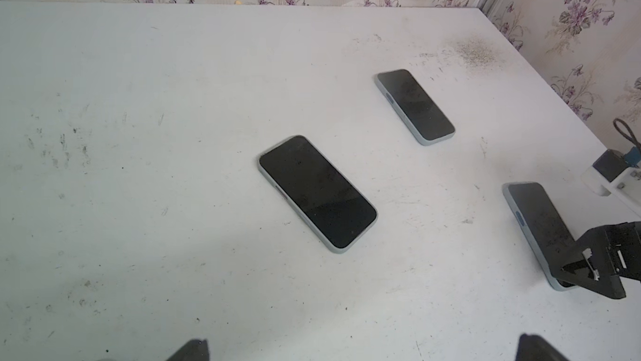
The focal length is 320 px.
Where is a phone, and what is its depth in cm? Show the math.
Position in the image: (320, 193)
Edges: (275, 146), (359, 236)
Size in the image = sqrt((359 - 275)**2 + (236 - 146)**2) = 123 px
Real size ~ 14.8 cm
Depth = focal length * real size / size in the image = 320 * 14.8 / 123 = 38.5 cm
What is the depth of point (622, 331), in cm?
40.1
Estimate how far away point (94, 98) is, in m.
0.374
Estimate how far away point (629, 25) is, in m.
0.623
